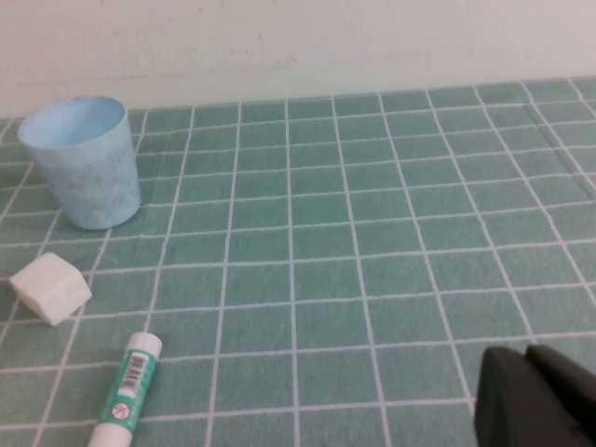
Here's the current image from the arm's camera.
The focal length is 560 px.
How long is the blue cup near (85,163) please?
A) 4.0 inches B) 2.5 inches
A
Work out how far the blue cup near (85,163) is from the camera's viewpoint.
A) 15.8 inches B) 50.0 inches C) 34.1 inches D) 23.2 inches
A
